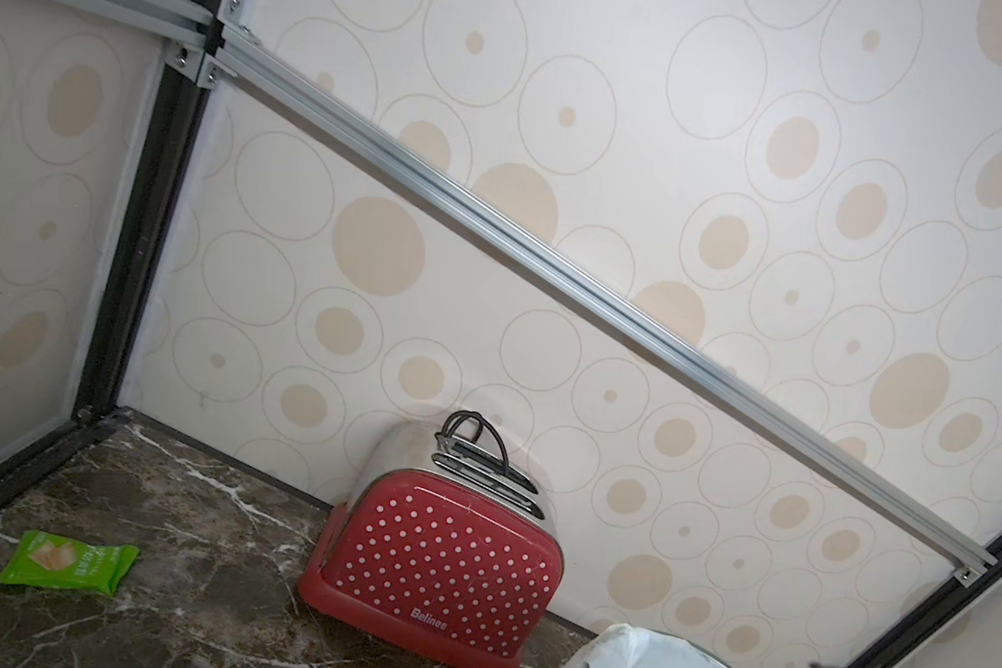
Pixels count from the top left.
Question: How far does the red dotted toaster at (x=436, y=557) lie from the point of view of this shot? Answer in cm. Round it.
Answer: 56

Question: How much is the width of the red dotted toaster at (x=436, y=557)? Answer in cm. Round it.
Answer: 25

